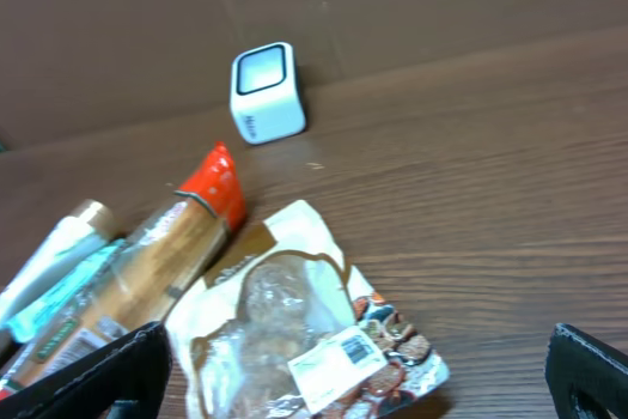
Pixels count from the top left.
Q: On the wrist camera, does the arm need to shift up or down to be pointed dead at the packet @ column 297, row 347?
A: Down
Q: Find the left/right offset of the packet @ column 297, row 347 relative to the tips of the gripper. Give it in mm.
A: 38 mm left
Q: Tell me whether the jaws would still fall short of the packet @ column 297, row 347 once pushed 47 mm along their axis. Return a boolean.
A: True
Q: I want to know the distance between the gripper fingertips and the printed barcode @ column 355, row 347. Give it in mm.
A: 140 mm
